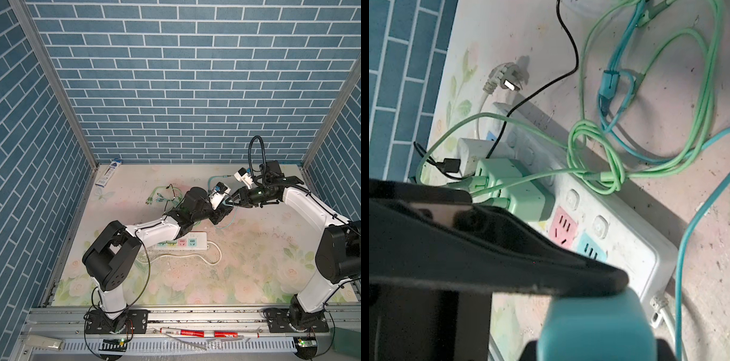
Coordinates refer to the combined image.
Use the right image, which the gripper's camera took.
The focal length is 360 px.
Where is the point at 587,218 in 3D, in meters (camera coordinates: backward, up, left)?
(-0.318, -0.030, -0.036)

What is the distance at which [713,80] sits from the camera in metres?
0.25

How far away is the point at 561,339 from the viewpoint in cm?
7.8

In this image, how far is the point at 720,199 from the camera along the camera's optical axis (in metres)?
0.25

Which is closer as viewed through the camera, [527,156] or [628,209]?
[628,209]

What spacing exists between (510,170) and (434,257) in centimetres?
28.5

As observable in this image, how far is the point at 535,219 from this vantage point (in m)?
0.35

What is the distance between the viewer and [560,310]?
0.08 metres

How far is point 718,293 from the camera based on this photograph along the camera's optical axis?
0.25 metres

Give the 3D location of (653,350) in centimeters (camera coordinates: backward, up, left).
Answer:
(-7.7, -3.3, -2.2)

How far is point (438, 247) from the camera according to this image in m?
0.09

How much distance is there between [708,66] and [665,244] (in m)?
0.13

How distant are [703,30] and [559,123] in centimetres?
18.4

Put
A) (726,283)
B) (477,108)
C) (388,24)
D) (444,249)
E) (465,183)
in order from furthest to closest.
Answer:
(388,24) > (477,108) > (465,183) > (726,283) > (444,249)

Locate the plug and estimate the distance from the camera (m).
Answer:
(595, 327), 0.078 m

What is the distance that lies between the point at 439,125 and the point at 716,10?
21.50 inches

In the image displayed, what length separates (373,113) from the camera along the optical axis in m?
0.72

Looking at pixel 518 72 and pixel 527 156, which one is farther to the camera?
pixel 518 72
